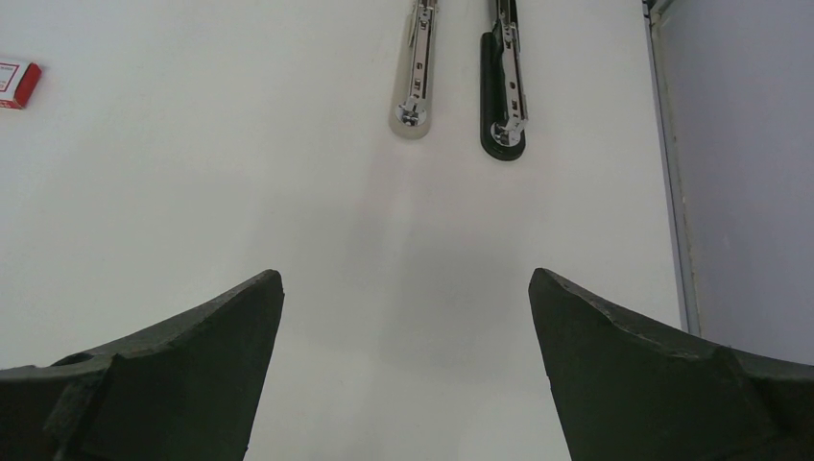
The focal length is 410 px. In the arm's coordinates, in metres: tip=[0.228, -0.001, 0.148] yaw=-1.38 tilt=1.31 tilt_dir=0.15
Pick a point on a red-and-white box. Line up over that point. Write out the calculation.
Red-and-white box: pixel (21, 72)
Going straight down, the gripper lands at: (373, 341)
Gap right in the image ~ -0.273 m
Gap up in the image ~ 0.192 m
Image right, in the arm's axes = (cos(yaw), sin(yaw)) = (cos(-1.38), sin(-1.38)) = (0.190, -0.982)
Image up, in the arm's axes = (-sin(yaw), cos(yaw)) = (0.982, 0.190)
Move = gap right * image right + gap up * image up = -0.273 * (0.190, -0.982) + 0.192 * (0.982, 0.190) = (0.137, 0.305) m
New position = tip + move = (0.228, -0.001) + (0.137, 0.305) = (0.365, 0.304) m
Distance to move = sqrt(0.137**2 + 0.305**2) = 0.334 m
Lined up to begin with (within 0.02 m)? 0.334 >= 0.02, so no
